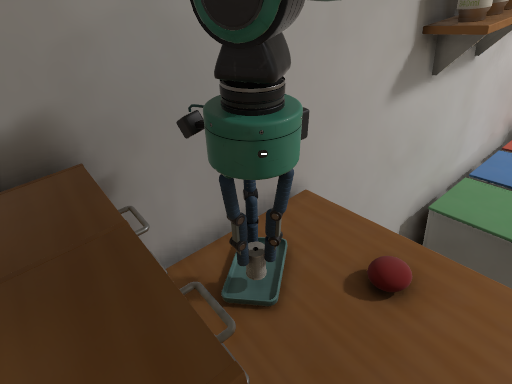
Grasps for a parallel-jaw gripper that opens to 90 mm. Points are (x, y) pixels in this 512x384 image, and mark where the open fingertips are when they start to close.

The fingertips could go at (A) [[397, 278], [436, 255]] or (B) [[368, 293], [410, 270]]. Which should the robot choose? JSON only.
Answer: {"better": "B", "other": "finger_hits_object"}

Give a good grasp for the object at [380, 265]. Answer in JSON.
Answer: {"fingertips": [[359, 274], [419, 287]]}

